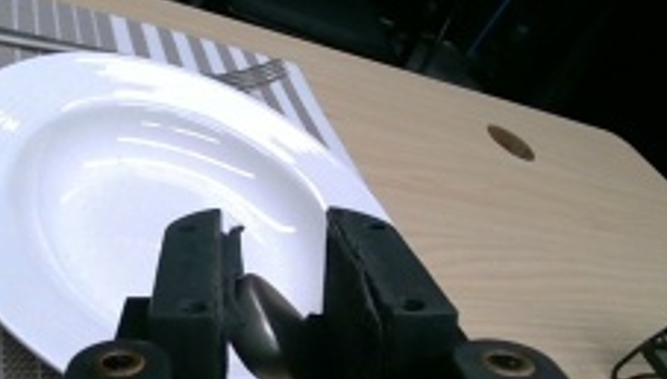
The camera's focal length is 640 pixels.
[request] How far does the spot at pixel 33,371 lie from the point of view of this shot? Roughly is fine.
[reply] Roughly 20 cm from the viewpoint.
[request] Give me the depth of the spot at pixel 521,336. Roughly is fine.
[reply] Close to 38 cm.
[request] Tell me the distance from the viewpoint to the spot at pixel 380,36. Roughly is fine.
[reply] Close to 136 cm.
